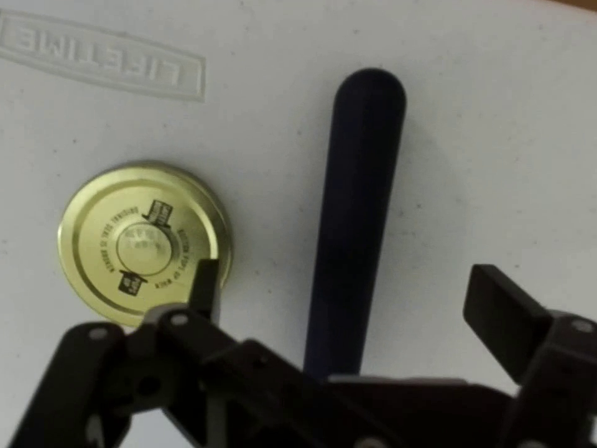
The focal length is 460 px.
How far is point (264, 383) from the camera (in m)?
0.085
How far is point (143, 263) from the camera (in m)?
0.175
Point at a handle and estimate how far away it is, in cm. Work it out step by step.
Pixel: (356, 199)
Opposite edges: (319, 219), (384, 229)
Apparent size = √((384 − 319)² + (229 − 219)²) = 66 px
Physical size ≈ 2.3 cm
Depth = focal length × physical size ÷ apparent size = 460 × 2.3 ÷ 66 = 16.0 cm
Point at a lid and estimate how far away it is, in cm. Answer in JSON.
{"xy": [138, 239], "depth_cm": 17.2}
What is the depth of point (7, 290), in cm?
18.7
